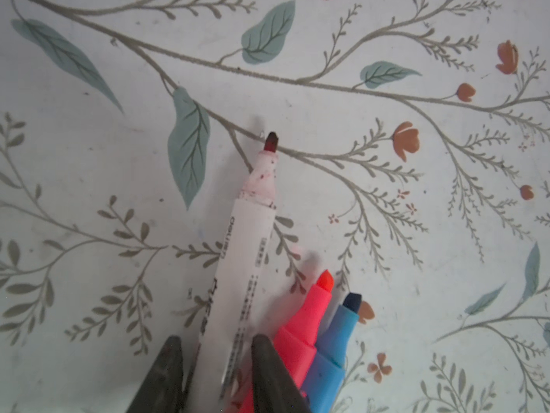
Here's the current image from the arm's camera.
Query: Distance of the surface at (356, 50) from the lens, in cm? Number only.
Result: 12.1
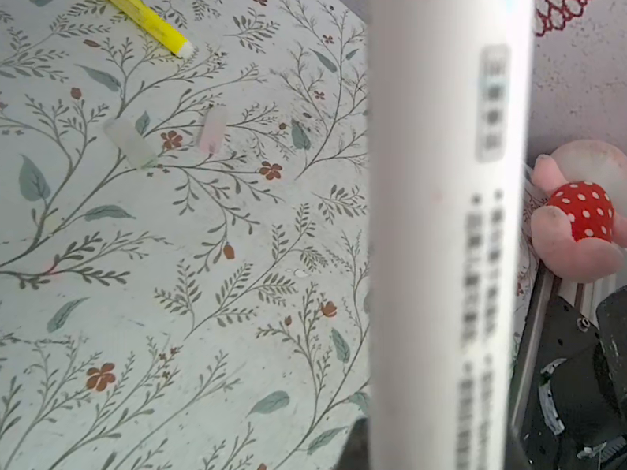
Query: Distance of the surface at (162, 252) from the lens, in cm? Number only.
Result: 38.2
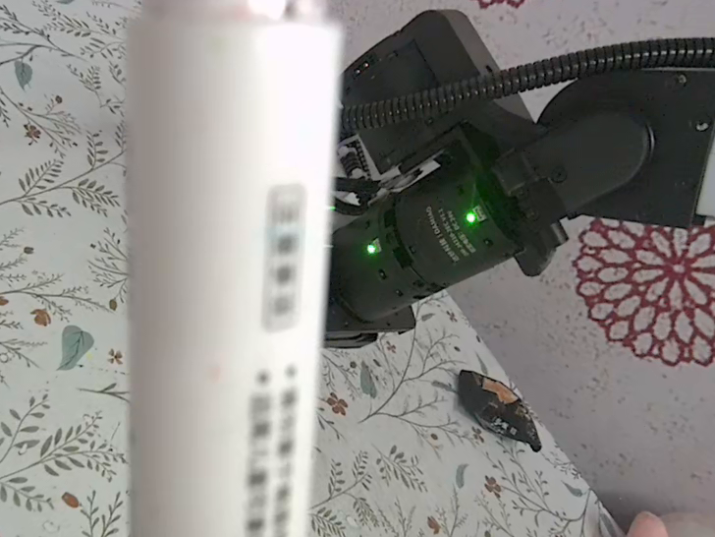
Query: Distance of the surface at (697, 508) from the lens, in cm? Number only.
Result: 69.6
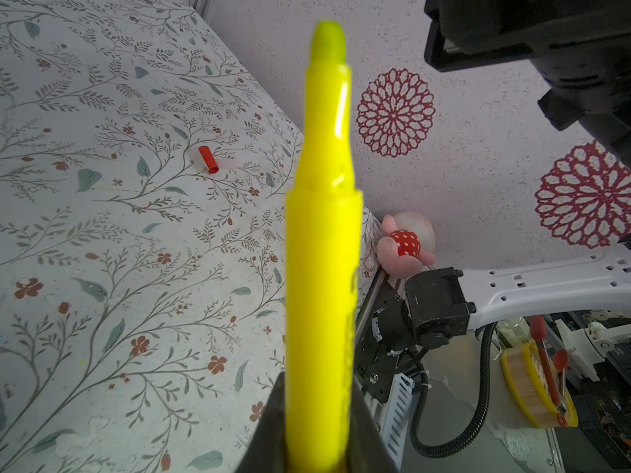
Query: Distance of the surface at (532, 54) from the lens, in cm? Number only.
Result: 10.1
